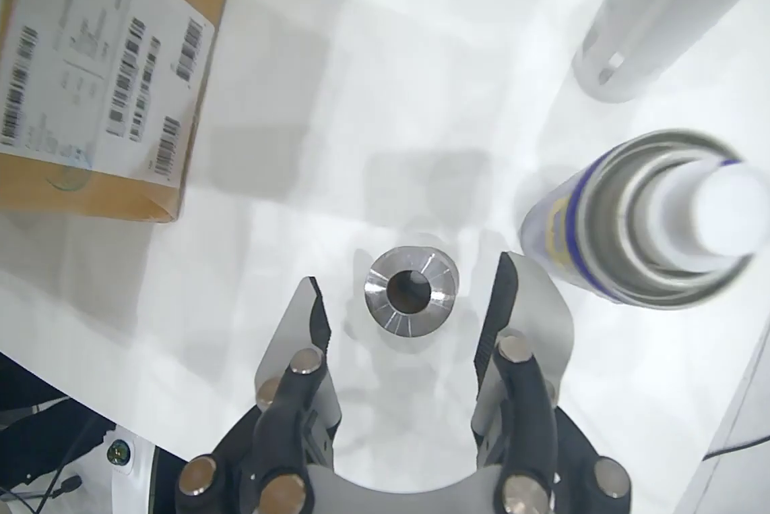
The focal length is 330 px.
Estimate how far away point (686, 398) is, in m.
0.17
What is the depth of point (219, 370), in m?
0.23
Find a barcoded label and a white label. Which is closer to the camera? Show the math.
Barcoded label: at (184, 66), depth: about 18.2 cm
White label: at (104, 59), depth: about 14.2 cm
Compare the depths: 14.2 < 18.2
Answer: white label
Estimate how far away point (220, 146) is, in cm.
20.4
